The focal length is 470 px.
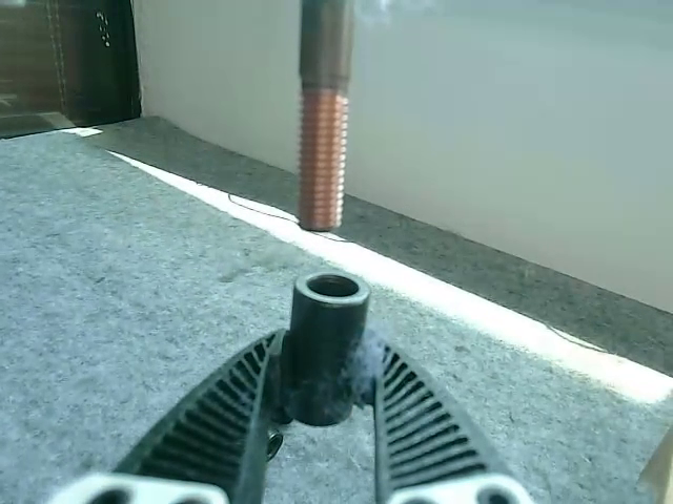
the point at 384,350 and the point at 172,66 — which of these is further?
the point at 172,66

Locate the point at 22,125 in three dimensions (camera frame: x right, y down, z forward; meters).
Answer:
(-0.440, -0.172, 0.640)

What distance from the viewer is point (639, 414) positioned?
30.7 centimetres

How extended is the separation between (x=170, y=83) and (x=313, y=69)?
0.680 m

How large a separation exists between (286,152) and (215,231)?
19.5 cm

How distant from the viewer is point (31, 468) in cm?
22.7

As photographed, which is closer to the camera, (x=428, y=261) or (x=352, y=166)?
(x=428, y=261)

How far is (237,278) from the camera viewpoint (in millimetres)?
386

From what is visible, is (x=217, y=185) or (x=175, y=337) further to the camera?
(x=217, y=185)

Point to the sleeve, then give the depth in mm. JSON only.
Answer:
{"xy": [329, 315], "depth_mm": 109}

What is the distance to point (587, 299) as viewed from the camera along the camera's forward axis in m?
0.422

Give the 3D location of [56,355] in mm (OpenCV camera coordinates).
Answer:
(-179, 63, 292)

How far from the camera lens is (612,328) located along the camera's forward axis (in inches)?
15.33

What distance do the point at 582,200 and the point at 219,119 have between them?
1.537 ft

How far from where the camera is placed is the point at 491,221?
1.592 feet

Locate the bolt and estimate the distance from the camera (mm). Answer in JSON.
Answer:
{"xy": [321, 125], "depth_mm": 89}

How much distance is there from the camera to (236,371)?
0.355ft

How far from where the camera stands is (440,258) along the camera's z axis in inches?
18.00

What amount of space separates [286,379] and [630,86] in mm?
394
